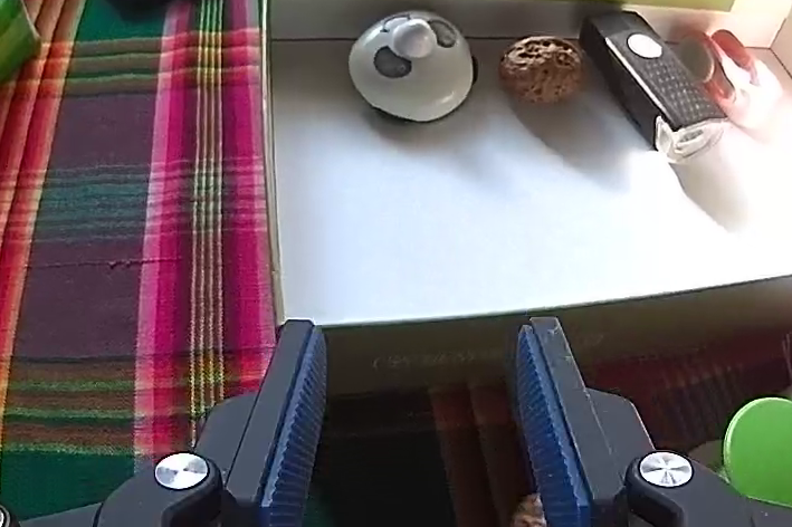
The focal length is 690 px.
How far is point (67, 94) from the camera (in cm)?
22.5
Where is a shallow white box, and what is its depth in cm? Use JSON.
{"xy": [477, 221], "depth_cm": 20.9}
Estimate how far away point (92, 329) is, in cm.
16.8
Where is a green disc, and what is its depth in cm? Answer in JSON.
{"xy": [779, 450], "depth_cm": 13.7}
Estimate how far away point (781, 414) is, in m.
0.143
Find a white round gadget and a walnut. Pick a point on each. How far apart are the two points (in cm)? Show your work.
White round gadget: at (412, 67), depth ≈ 22.9 cm
Walnut: at (541, 70), depth ≈ 23.1 cm
Difference across the image ≈ 4.4 cm
Depth difference = 23.1 - 22.9 = 0.2 cm
Distance = √(difference across the image² + depth difference²) = √(4.4² + 0.2²) = 4.4 cm
